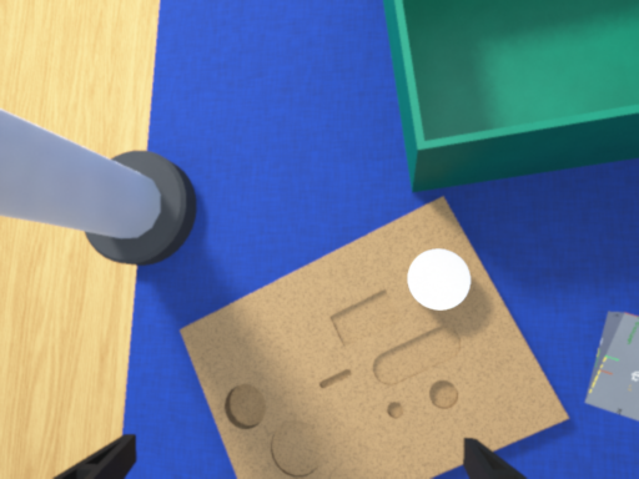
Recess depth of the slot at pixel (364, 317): 3 mm
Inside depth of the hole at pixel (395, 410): 5 mm
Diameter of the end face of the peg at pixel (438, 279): 37 mm
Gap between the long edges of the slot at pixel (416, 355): 21 mm
